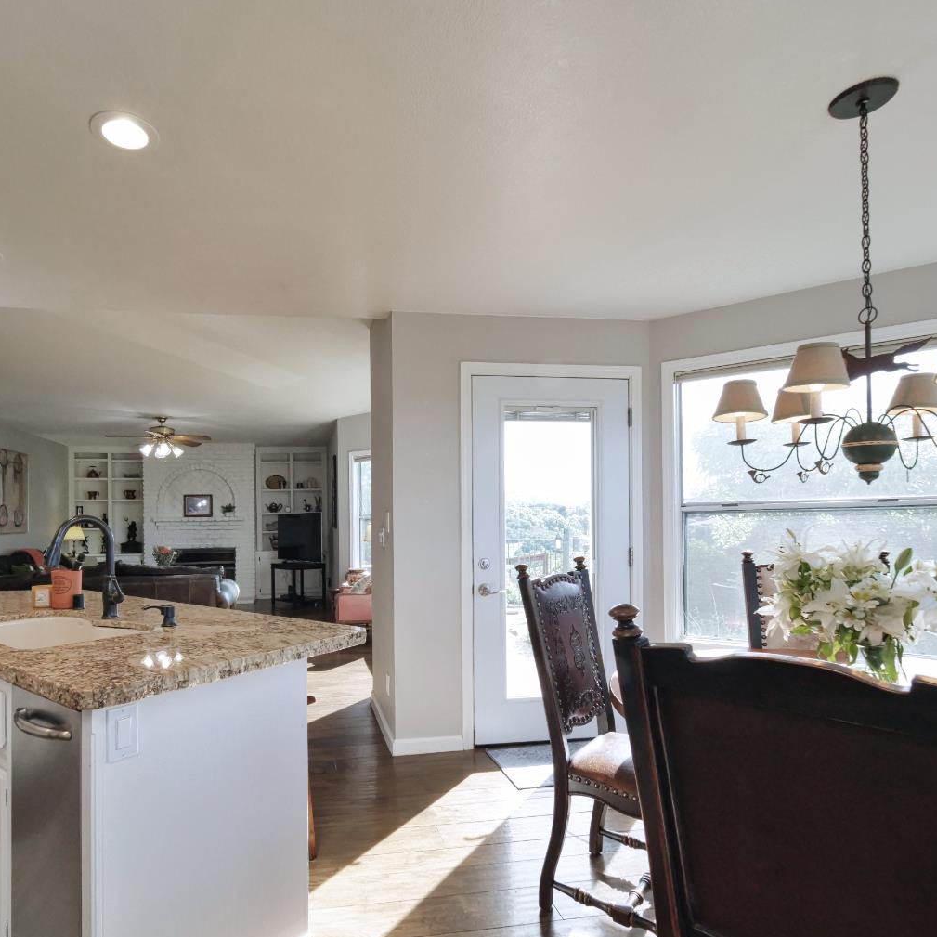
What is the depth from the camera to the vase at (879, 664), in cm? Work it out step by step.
Opposite edges: (892, 638), (892, 683)
True size across the view ≈ 13.5 cm
Apparent size = 683 − 638 = 45 px
Focal length ≈ 560 px
Depth = focal length × true size ÷ apparent size = 560 × 13.5 ÷ 45 = 168.0 cm
